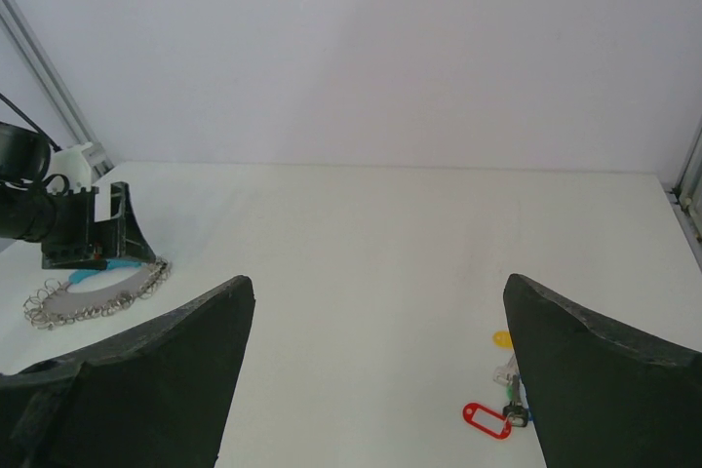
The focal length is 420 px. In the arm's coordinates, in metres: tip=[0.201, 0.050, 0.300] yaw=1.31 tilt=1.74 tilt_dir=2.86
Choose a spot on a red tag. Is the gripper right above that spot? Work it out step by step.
Red tag: at (487, 419)
Spot straight below the gripper: below the picture
Gap right in the picture ≈ 0.067 m
Gap up in the picture ≈ 0.087 m
Picture right, in the arm's axes = (cos(yaw), sin(yaw)) = (cos(1.31), sin(1.31)) = (0.258, 0.966)
Picture up, in the arm's axes = (-sin(yaw), cos(yaw)) = (-0.966, 0.258)
Move = gap right × picture right + gap up × picture up = 0.067 × (0.258, 0.966) + 0.087 × (-0.966, 0.258) = (-0.067, 0.087) m
Target = tip + move = (0.201, 0.050) + (-0.067, 0.087) = (0.134, 0.137) m
Length of the move = √((-0.067)² + 0.087²) = 0.110 m
Lined up (within 0.02 m)? 0.110 ≥ 0.02, so no
